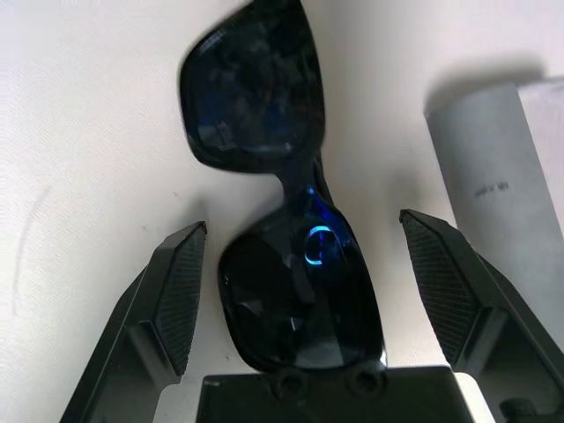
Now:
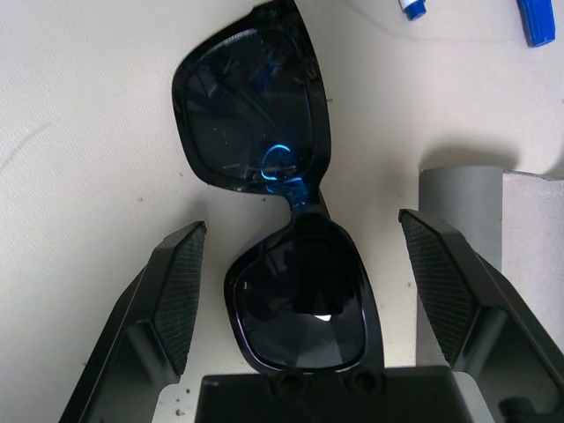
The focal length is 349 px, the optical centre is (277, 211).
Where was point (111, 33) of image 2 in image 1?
[81, 88]
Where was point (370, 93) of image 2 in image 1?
[344, 57]
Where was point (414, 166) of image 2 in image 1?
[416, 115]
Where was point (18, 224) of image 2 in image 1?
[49, 284]
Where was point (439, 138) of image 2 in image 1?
[435, 78]
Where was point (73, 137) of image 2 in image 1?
[74, 192]
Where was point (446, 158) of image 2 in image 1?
[450, 95]
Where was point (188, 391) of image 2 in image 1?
hidden
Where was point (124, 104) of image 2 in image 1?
[109, 148]
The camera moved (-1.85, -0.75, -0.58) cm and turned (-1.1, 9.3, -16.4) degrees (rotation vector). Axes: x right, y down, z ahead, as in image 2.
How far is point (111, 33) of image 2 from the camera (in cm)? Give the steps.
Match in image 1: (81, 88)
Lens distortion: small
With the camera's turn undone = (81, 88) rotated by (1.1, -9.3, 16.4) degrees = (48, 2)
Shift in x = 48 − 111 = -63 px
Pixels from centre = 48 − 277 = -229 px
Depth = (focal length × move right − pixels from centre × move ahead) / shift = (349 × (-1.85) − (-229) × (-0.58)) / (-63) = (-645.65 − 132.82) / (-63) = -778.47 / (-63) = 12.4 cm
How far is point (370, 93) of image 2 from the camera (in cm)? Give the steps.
Match in image 1: (344, 57)
Lens distortion: small
With the camera's turn undone = (344, 57) rotated by (1.1, -9.3, 16.4) degrees = (328, 70)
Shift in x = 328 − 370 = -42 px
Pixels from centre = 328 − 277 = 51 px
Depth = (focal length × move right − pixels from centre × move ahead) / shift = (349 × (-1.85) − 51 × (-0.58)) / (-42) = (-645.65 − (-29.58)) / (-42) = -616.07 / (-42) = 14.7 cm
